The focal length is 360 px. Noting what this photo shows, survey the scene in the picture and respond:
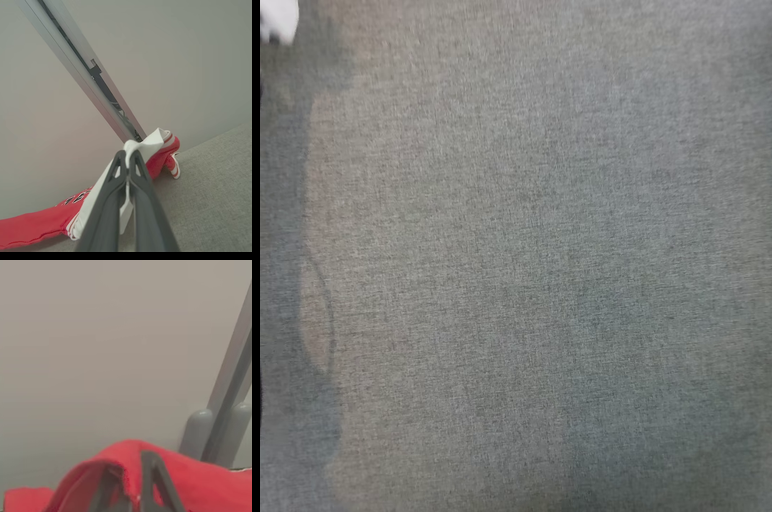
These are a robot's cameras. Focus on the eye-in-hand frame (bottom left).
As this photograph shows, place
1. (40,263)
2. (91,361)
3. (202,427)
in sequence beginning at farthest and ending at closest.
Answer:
(202,427)
(91,361)
(40,263)

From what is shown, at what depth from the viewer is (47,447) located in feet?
1.433

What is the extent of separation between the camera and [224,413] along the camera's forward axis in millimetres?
524

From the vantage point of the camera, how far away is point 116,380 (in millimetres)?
418

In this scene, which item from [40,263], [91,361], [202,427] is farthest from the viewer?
[202,427]

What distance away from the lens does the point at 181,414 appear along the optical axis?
1.606 feet

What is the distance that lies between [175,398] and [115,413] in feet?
0.275

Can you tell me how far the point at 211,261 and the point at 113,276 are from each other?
0.107m

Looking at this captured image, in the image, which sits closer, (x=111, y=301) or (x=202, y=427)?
(x=111, y=301)

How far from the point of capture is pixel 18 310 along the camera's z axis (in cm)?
33.2

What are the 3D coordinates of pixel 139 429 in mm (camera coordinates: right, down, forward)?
(18, 60, 477)

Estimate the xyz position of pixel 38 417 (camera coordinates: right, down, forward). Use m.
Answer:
(-0.099, 0.037, 0.408)

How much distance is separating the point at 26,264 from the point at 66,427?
0.630 feet

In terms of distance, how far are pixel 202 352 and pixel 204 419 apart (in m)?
0.109

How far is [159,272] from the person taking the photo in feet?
1.181

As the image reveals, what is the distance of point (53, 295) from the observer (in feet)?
1.102

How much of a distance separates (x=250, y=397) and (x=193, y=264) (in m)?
0.236

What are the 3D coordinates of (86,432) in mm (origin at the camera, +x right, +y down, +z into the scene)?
(-49, 58, 446)

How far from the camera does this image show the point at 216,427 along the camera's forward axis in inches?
20.89

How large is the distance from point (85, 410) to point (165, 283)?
17.0 centimetres

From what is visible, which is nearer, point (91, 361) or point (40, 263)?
point (40, 263)

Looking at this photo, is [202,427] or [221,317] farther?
[202,427]

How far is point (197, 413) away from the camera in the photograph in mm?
498
